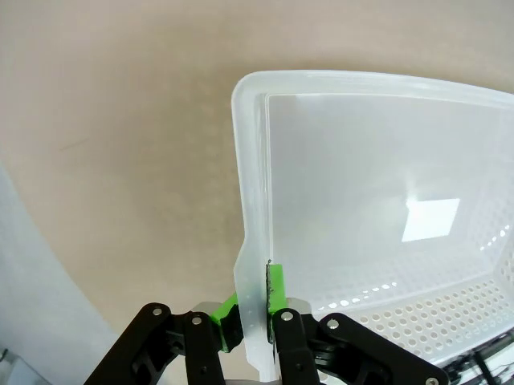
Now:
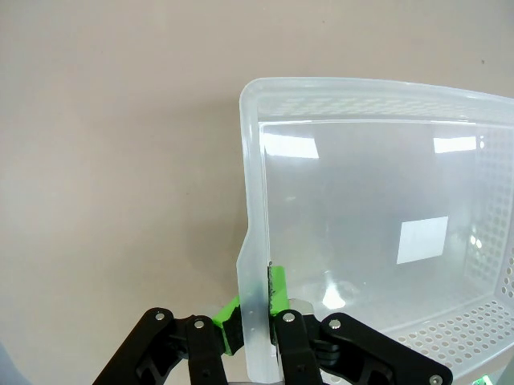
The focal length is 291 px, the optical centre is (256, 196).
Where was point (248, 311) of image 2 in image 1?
moved
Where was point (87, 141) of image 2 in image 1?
[426, 58]
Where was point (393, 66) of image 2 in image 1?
out of view
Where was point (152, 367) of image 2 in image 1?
on the gripper
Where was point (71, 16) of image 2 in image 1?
out of view
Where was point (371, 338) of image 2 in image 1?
on the gripper
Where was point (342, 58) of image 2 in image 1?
out of view
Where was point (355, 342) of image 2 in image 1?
on the gripper
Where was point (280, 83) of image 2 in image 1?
moved
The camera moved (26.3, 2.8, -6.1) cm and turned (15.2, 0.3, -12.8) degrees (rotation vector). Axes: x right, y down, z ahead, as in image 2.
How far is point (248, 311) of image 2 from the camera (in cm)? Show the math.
Match in image 1: it moved, so can't triangulate
Depth ~ 12.3 cm
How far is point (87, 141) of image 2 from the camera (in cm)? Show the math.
Match in image 1: (426, 58)
Lens distortion: too large to triangulate
Depth ~ 22.0 cm
